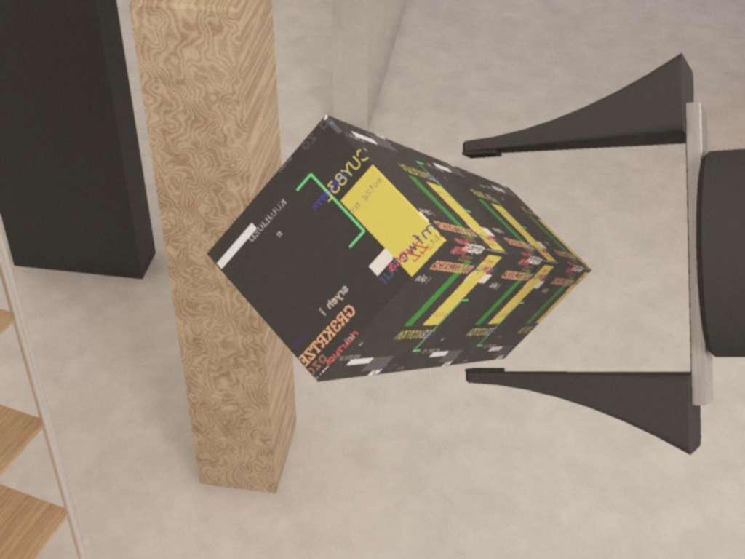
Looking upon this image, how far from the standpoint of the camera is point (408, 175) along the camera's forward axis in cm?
38.7

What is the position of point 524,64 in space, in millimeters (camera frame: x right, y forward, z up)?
(396, 2828, 558)

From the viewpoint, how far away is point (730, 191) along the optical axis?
38.8 cm

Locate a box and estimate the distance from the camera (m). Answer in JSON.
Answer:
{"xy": [391, 258], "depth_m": 0.353}

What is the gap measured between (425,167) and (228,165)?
3.079 feet

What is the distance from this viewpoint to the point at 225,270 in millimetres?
378

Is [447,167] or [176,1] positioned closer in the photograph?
[447,167]

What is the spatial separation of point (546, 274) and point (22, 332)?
2.530ft

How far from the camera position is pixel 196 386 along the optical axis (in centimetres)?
160.1

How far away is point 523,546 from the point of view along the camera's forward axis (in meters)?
1.659

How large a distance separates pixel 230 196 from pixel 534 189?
1156mm

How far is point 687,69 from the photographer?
1.404ft

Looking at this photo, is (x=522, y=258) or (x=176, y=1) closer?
(x=522, y=258)

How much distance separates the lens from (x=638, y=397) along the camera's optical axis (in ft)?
1.364

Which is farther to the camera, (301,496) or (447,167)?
(301,496)

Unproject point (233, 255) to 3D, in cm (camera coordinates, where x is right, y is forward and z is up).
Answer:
(-4.8, 37.6, 0.8)

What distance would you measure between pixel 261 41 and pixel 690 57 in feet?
6.023

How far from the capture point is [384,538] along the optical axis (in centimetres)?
166.9
